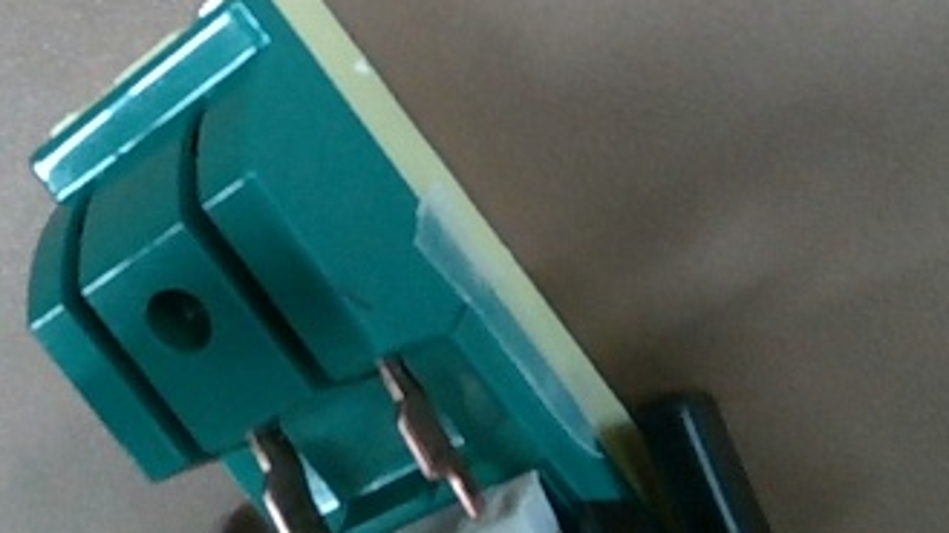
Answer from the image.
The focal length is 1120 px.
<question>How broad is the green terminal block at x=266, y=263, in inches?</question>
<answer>2.3 in.</answer>
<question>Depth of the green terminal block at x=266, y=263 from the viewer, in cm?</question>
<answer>13.2 cm.</answer>
